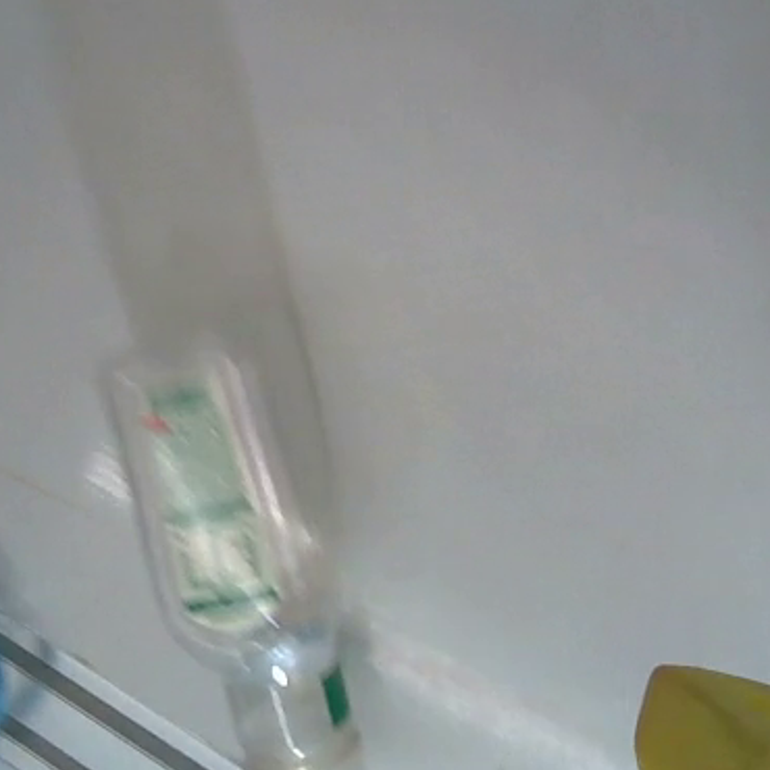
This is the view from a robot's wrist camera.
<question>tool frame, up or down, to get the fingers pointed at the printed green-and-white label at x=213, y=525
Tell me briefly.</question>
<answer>It's down.</answer>
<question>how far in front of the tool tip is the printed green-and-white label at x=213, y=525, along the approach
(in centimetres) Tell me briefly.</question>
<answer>Estimated 14.2cm.</answer>
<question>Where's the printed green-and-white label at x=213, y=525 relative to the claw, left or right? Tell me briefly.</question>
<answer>Left, no doubt.</answer>
